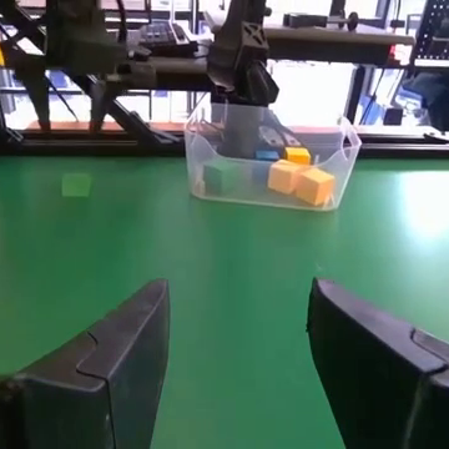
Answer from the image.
* **the yellow cube @ column 316, row 181 lateral offset from jaws:** right by 4.6 inches
* **remaining end effector advance to the yellow cube @ column 316, row 181:** 13.9 inches
* **claw tip to the yellow block @ column 283, row 176 distance:** 14.4 inches
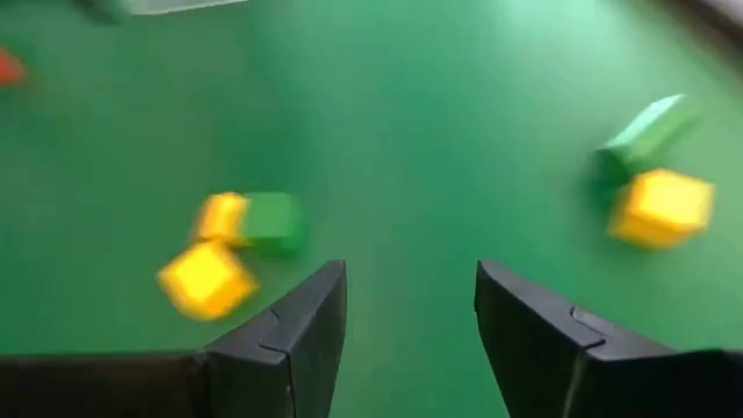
* **the yellow cube @ column 664, row 210 lateral offset from jaws:** right by 5.7 inches
* **remaining end effector advance to the yellow cube @ column 664, row 210:** 3.7 inches
